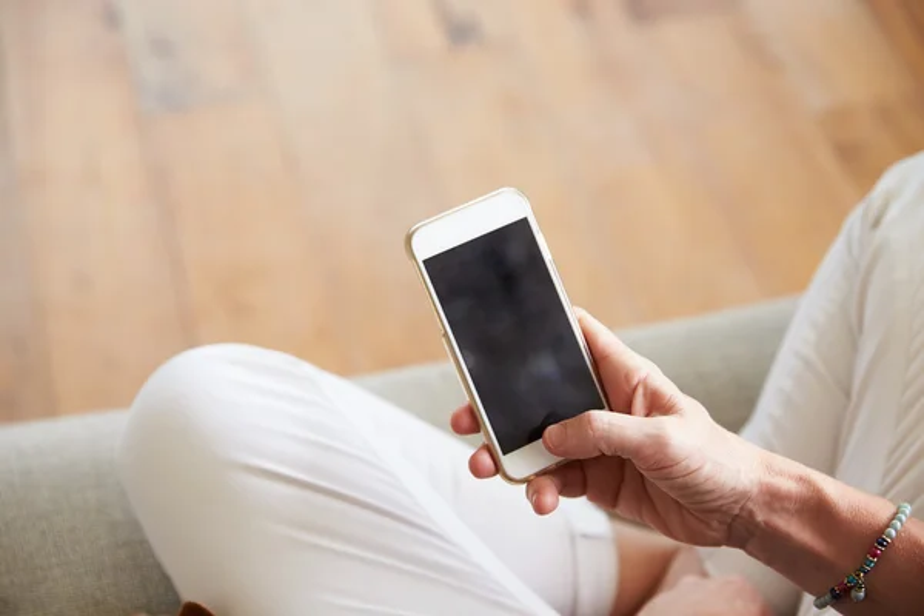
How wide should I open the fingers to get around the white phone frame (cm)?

6.2 cm

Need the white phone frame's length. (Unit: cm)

13.5 cm

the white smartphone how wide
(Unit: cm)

6.2 cm

